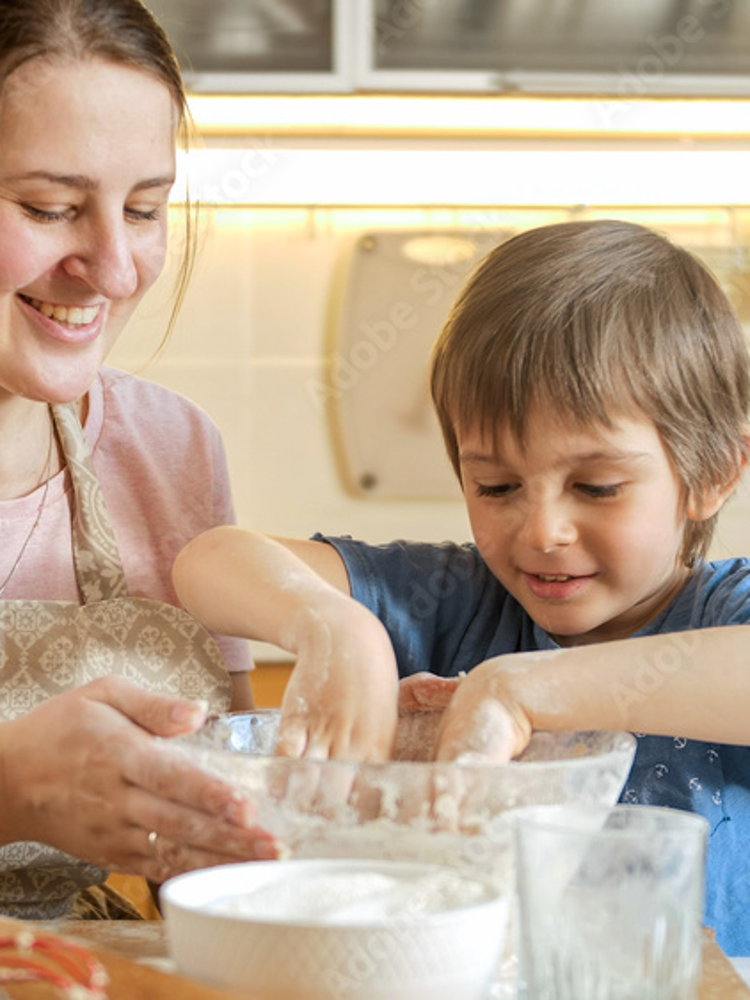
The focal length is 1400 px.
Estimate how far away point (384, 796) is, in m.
0.676
